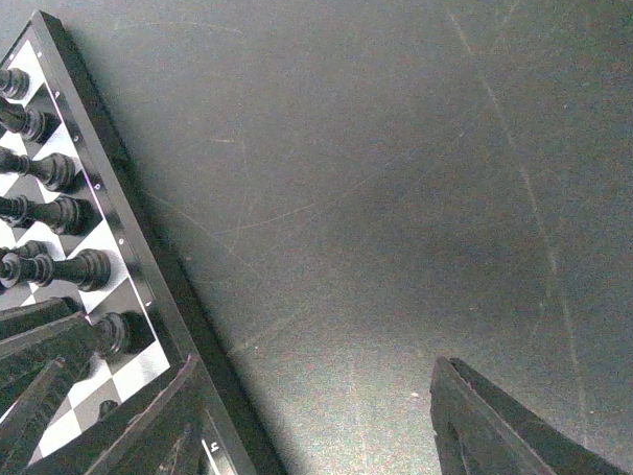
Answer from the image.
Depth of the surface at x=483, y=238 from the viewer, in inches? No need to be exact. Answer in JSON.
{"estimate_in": 5}
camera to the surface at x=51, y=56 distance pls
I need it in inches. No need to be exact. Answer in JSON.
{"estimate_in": 8}
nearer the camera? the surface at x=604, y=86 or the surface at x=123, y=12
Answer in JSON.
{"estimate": "surface at x=604, y=86"}
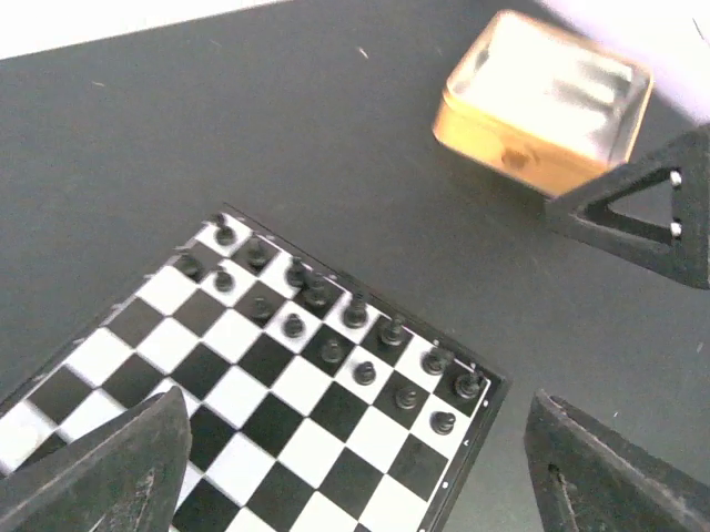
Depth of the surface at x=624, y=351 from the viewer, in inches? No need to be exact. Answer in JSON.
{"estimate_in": 14}
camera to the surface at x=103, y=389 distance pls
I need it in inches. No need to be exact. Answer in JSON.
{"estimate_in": 11}
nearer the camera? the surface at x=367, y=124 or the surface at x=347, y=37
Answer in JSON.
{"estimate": "surface at x=367, y=124"}
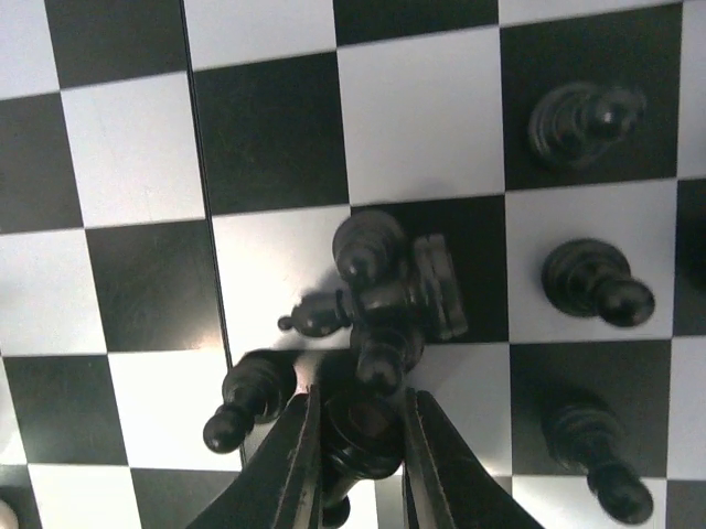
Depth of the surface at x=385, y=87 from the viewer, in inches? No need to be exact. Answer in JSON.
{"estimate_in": 3}
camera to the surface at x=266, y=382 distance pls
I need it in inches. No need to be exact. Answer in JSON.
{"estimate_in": 4}
